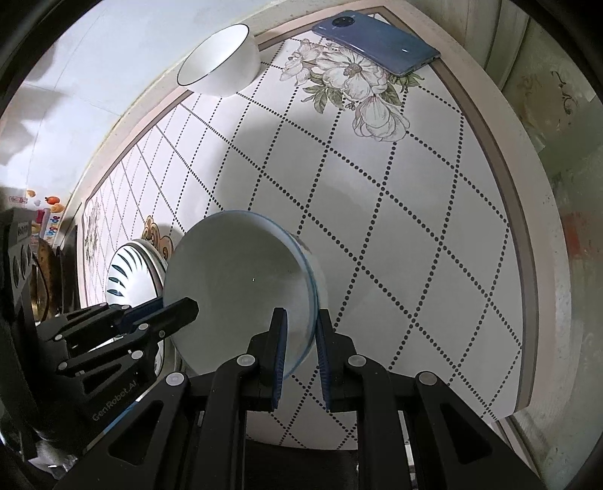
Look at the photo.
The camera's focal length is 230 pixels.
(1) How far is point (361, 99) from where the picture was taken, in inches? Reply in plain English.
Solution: Relative to the camera, point (361, 99) sits at a depth of 6.9 inches.
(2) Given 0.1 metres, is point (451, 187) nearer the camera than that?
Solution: no
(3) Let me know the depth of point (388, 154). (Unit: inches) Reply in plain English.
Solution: In camera coordinates, point (388, 154) has a depth of 6.6 inches.
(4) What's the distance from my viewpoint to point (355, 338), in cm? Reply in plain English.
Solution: The depth of point (355, 338) is 17.4 centimetres.
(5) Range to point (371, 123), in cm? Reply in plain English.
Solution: Seen from the camera, point (371, 123) lies at a depth of 17.3 centimetres.
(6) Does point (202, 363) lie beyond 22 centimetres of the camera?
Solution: no
